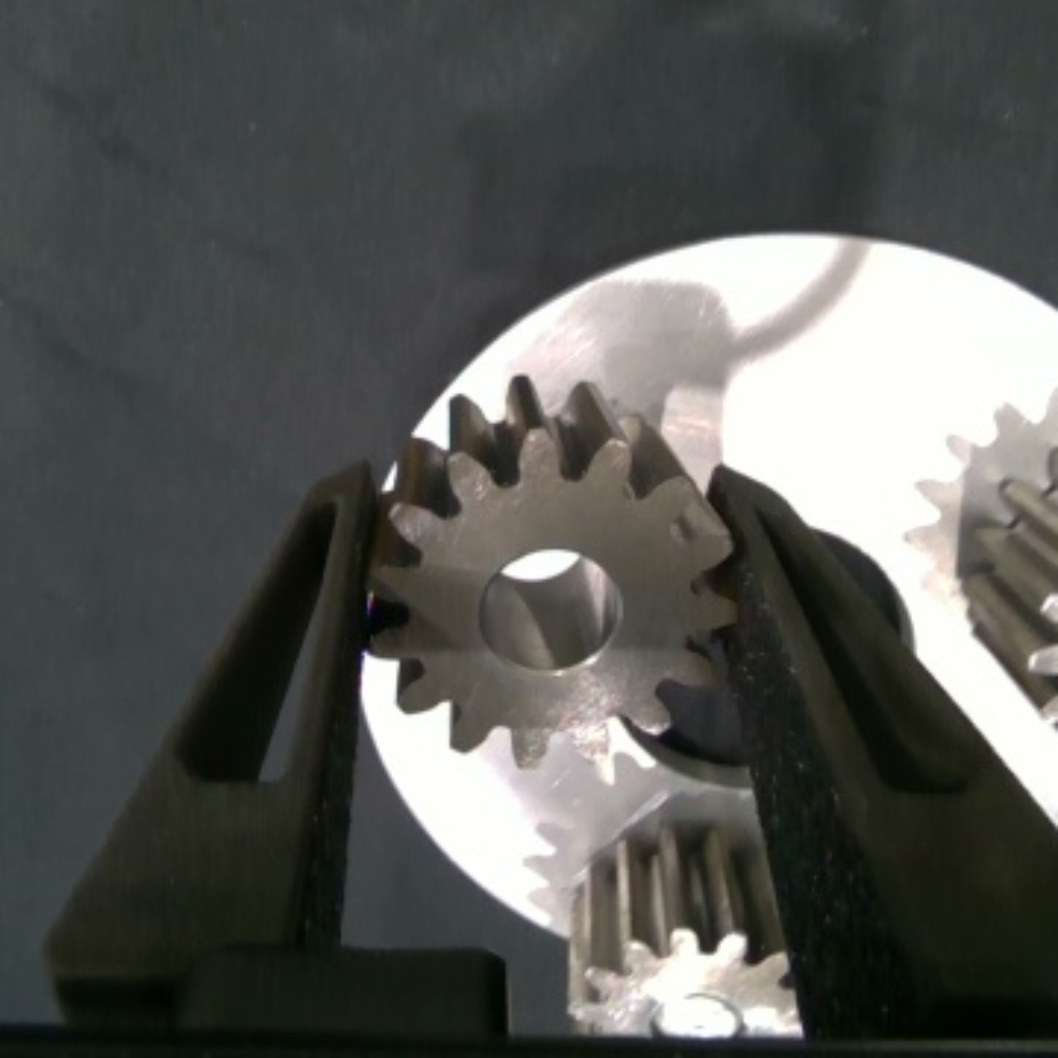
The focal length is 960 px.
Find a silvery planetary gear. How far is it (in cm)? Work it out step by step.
Pixel: (548, 656)
Opposite edges: (513, 750), (602, 397)
Apparent size = sqrt((602 - 513)^2 + (750 - 397)^2) = 364 px
Real size ≈ 4.4 cm
Depth = focal length * real size / apparent size = 960 * 4.4 / 364 = 11.6 cm
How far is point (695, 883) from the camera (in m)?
0.160
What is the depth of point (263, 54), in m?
0.141
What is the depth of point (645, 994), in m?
0.148
